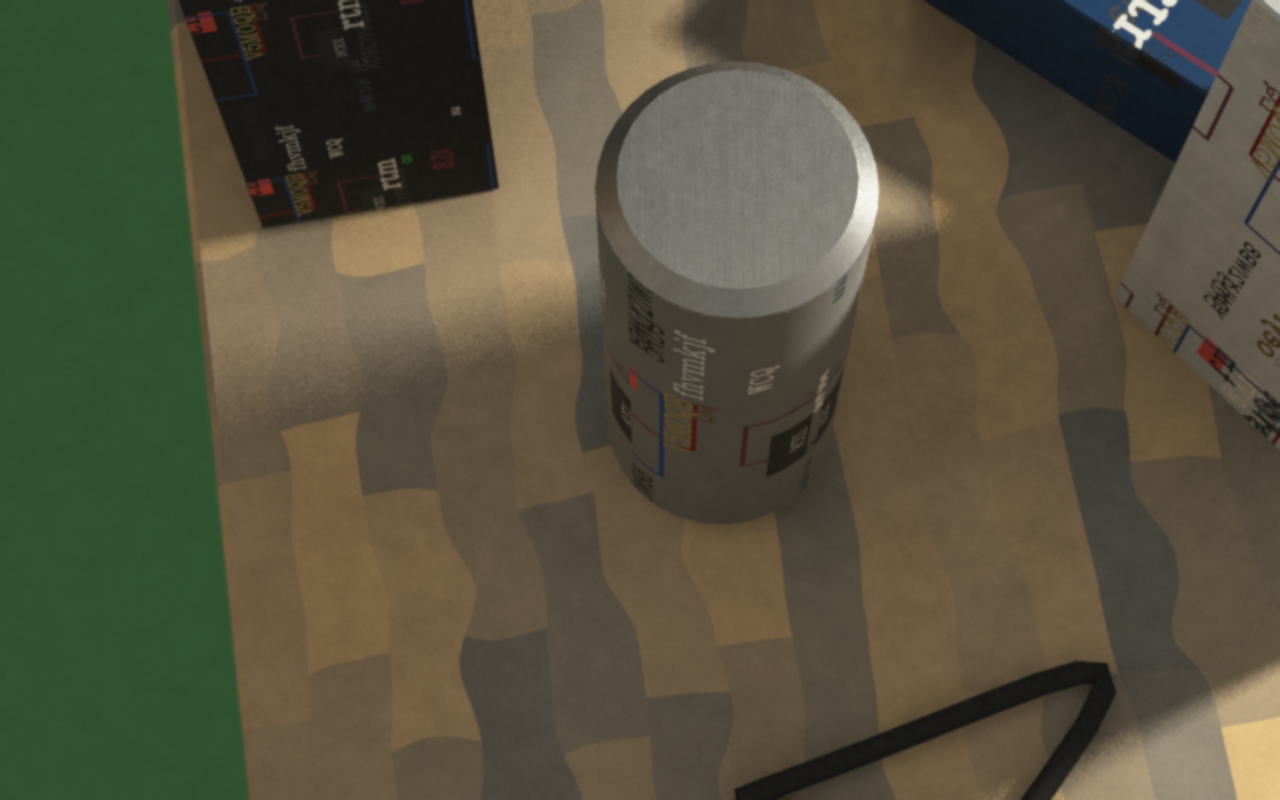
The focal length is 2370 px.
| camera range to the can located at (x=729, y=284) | 0.43 metres |
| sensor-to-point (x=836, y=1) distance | 0.60 metres |
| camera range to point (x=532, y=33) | 0.60 metres |
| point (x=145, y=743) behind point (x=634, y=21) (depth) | 0.87 metres |
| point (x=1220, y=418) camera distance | 0.56 metres |
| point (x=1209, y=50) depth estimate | 0.56 metres |
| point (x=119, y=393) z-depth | 1.56 metres |
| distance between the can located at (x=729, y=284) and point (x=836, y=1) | 0.19 metres |
